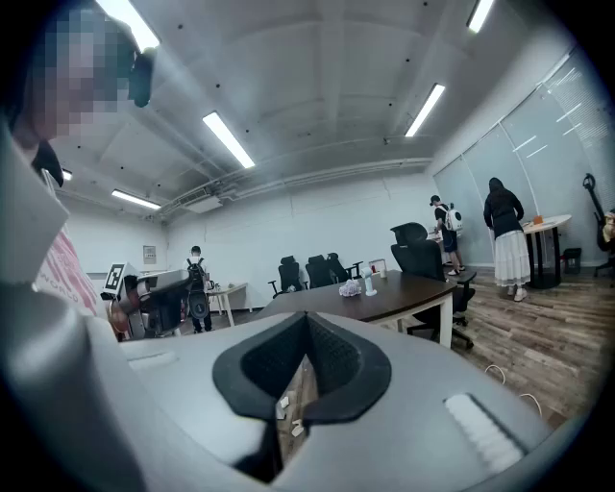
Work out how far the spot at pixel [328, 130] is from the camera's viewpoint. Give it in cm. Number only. 287.6
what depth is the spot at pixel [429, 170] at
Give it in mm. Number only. 2956
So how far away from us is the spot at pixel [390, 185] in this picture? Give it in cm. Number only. 327.6
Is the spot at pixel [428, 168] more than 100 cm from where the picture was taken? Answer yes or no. yes
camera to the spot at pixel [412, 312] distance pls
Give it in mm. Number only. 559
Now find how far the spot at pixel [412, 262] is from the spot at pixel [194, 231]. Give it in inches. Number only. 197.6
